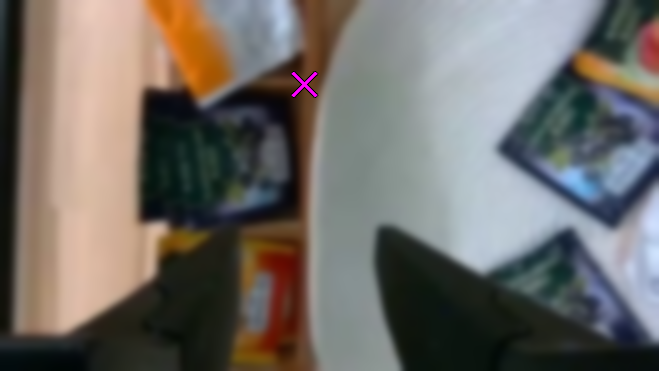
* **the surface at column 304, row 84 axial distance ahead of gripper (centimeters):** 13.1
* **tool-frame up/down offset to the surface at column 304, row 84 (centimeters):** 1.9 up
